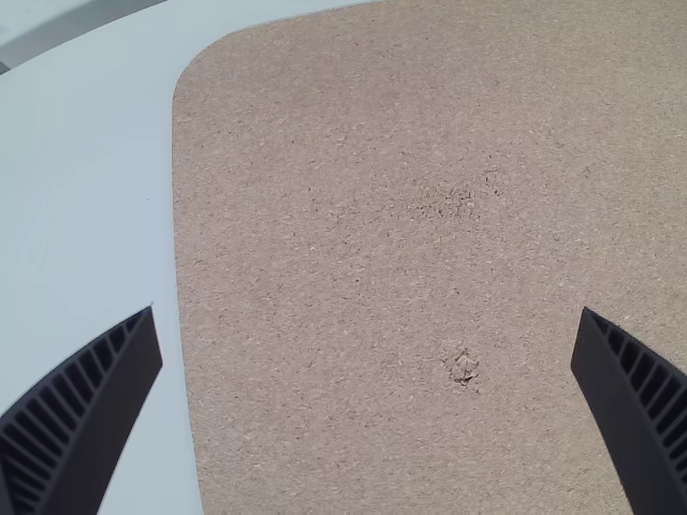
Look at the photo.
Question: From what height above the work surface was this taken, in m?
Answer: 0.243

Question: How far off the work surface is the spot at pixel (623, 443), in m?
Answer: 0.132

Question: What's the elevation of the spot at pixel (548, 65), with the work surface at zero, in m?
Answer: 0.000

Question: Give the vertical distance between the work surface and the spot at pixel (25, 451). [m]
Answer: 0.171

